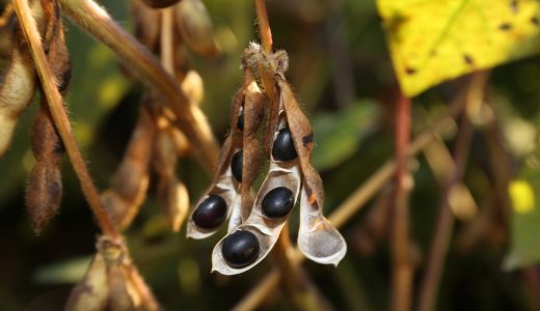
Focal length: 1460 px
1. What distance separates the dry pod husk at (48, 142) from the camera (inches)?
12.6 in.
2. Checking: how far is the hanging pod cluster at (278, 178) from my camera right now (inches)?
12.3 in.
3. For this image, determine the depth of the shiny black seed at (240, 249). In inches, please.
12.1 in.
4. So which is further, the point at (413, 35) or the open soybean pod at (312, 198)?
The point at (413, 35).
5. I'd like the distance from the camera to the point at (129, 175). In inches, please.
14.5 in.
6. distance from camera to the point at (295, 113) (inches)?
12.1 in.
